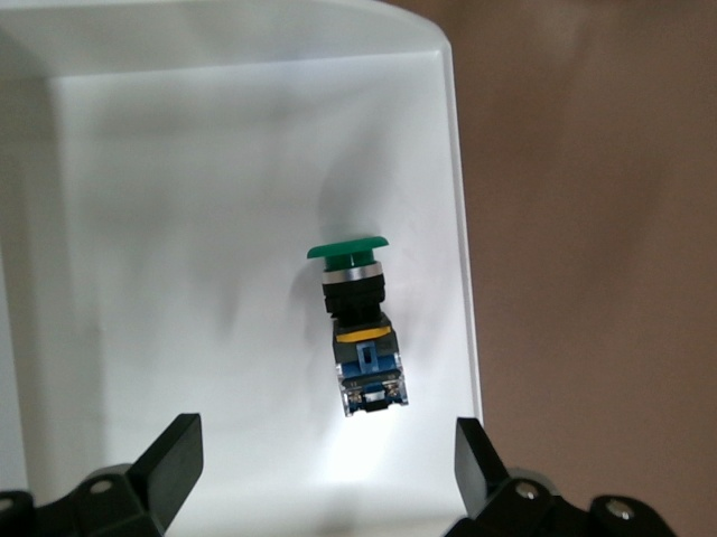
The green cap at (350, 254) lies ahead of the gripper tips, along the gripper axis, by 2.0 inches.
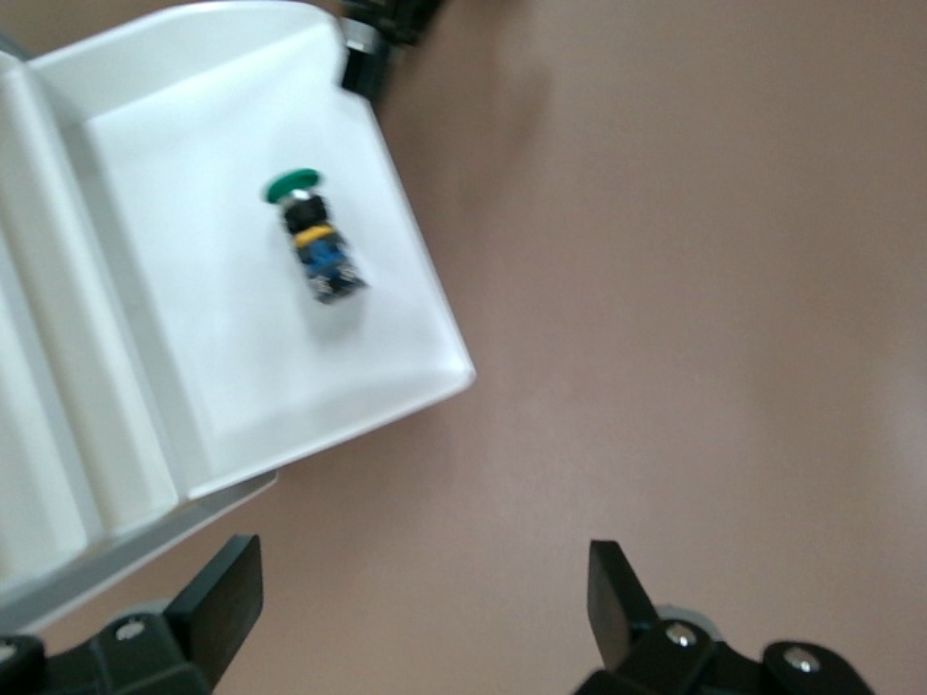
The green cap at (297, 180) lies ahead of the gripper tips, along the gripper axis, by 7.6 inches.
